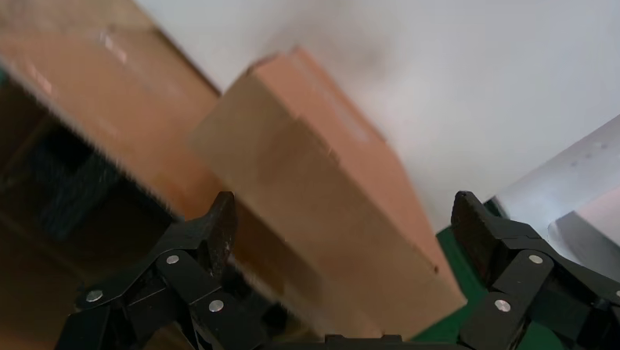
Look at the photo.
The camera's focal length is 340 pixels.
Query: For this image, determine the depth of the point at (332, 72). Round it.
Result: 14 inches
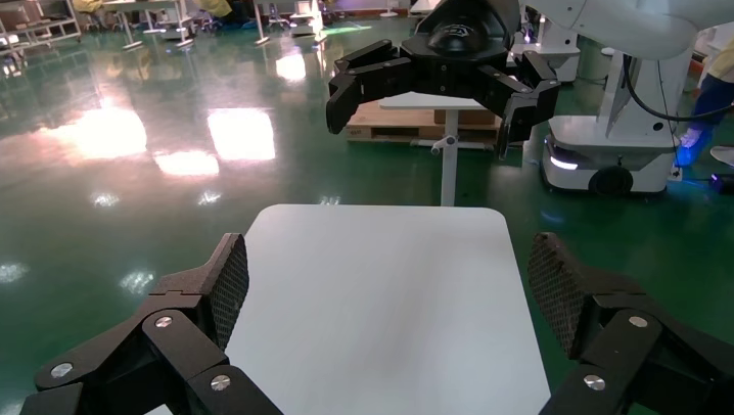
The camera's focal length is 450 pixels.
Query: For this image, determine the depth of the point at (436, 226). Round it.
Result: 36 inches
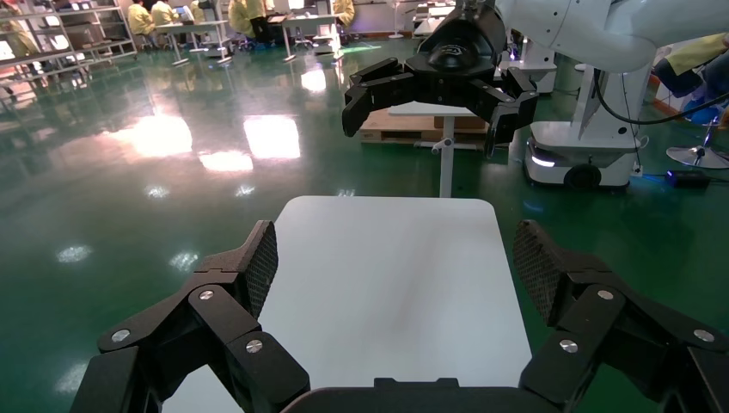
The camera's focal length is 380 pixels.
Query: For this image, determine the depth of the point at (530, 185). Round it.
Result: 81 inches
